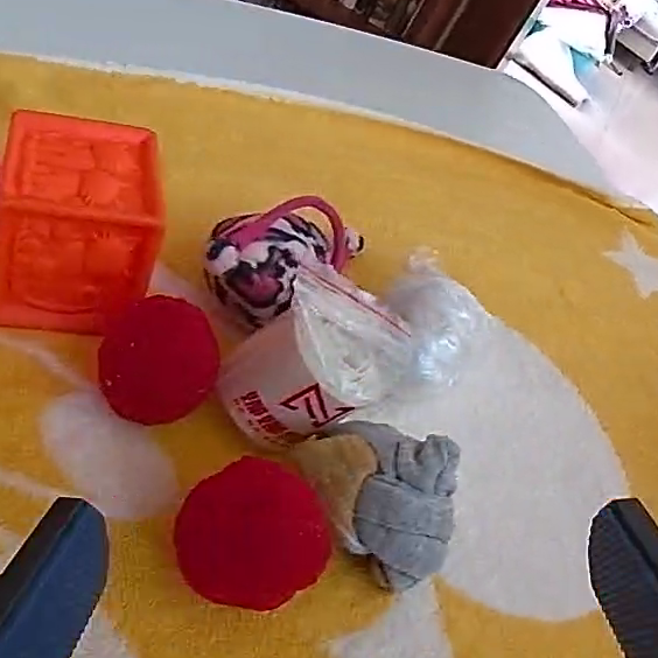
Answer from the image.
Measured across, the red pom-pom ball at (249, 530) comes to 1.6 inches.
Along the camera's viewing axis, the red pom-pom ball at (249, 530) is 6.9 inches out.
